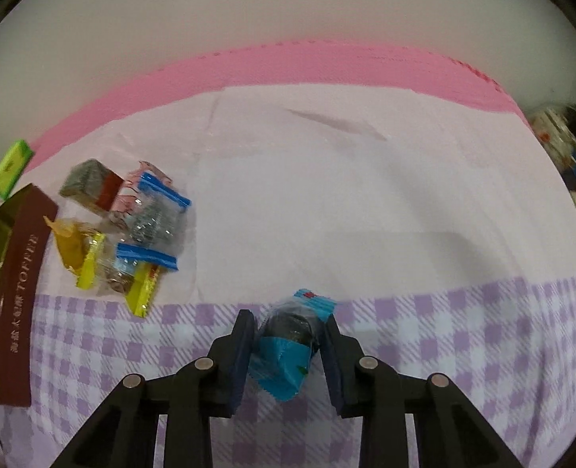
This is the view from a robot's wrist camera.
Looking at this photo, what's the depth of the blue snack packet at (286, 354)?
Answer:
It's about 8.5 cm away.
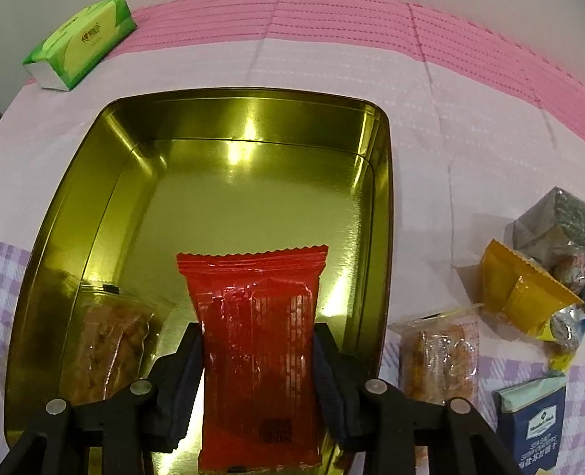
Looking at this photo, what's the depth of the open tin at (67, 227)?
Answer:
It's about 15.2 cm away.
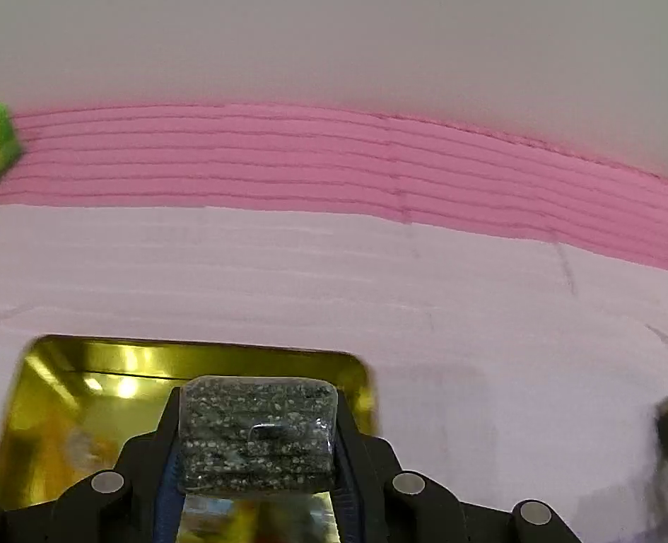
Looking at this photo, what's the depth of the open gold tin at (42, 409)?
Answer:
It's about 17.2 cm away.
